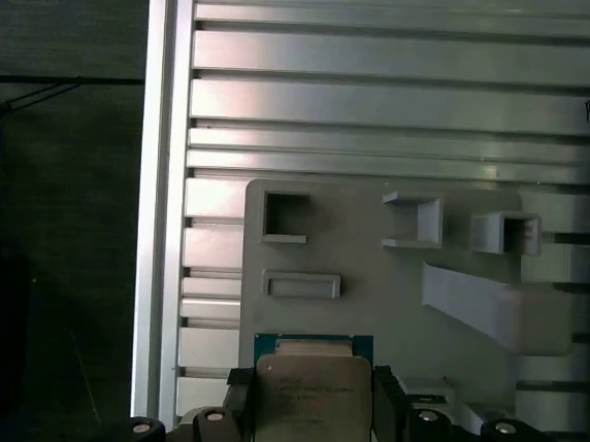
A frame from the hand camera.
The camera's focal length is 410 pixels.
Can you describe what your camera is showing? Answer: My gripper is at the bottom of the view with a processor chip between its fingers, above a grey plate with raised box-like holders that rests on a ridged metal surface, with a dark area to the left.
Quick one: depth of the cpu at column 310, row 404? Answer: About 15.0cm
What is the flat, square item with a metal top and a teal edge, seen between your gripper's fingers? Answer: A computer processor (CPU)
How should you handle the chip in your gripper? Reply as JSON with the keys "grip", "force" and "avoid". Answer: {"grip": "hold it by its opposite edges", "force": "gentle", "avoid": "touching the contacts on its underside or dropping it"}
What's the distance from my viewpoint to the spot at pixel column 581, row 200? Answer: About 33.0cm
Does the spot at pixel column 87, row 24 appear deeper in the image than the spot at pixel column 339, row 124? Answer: Yes
